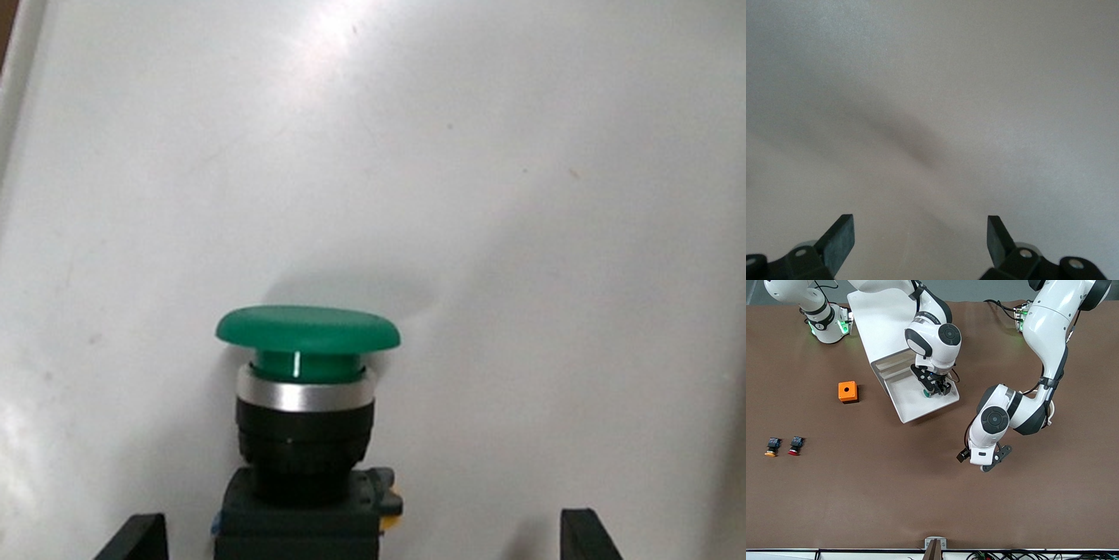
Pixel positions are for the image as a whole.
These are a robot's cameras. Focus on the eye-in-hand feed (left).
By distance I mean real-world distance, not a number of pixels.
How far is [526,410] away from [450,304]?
1.32 inches

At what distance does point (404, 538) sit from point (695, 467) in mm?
78

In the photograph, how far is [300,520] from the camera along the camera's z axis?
0.436 feet

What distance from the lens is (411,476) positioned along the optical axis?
16.5cm

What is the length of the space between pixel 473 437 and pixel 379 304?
41 mm

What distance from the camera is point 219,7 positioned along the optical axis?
15.9 cm

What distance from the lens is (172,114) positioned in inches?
6.26

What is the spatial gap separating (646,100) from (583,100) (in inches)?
0.68

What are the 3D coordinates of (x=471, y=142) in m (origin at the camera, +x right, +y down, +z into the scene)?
(0.025, -0.034, 0.165)

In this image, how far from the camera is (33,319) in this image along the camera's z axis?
0.16m

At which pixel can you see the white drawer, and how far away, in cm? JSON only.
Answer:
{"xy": [593, 177], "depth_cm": 16.7}

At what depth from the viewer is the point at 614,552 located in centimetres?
12.5

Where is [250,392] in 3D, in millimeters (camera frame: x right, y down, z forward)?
(-24, 22, 135)

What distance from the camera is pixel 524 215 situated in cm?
16.6

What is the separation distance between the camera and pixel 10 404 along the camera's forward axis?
158 mm
